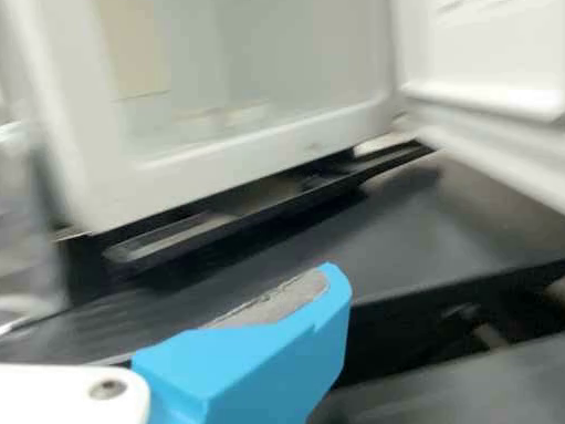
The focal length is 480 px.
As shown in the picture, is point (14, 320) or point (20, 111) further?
point (20, 111)

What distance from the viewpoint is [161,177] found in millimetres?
327

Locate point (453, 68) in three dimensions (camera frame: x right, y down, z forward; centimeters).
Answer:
(11.4, -9.6, 32.9)

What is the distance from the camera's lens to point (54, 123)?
29.7 cm

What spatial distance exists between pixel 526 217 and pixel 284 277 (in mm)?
153

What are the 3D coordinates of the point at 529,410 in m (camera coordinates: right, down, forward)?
(0.076, 0.061, 0.153)

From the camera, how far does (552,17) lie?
0.684ft

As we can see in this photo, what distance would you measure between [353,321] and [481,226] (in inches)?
4.67

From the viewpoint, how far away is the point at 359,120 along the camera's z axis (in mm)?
451

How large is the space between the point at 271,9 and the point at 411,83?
21.8 centimetres

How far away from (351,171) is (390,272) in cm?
15.8

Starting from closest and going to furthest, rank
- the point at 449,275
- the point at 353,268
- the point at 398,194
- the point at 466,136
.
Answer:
the point at 449,275 → the point at 353,268 → the point at 466,136 → the point at 398,194

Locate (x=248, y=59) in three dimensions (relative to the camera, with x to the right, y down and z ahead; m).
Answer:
(-0.043, -0.193, 0.608)

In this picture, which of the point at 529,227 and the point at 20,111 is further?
the point at 20,111

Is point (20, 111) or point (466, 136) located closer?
point (466, 136)

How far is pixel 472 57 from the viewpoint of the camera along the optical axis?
0.296 meters

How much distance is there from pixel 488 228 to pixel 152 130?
43.3 centimetres

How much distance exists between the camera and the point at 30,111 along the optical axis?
335 mm

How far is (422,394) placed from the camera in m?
0.165

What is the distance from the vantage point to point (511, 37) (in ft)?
0.805

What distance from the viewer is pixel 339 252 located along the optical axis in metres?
0.305

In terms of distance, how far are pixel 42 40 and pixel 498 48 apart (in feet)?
0.825

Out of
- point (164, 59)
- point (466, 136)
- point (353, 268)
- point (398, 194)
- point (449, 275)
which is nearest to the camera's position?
point (449, 275)
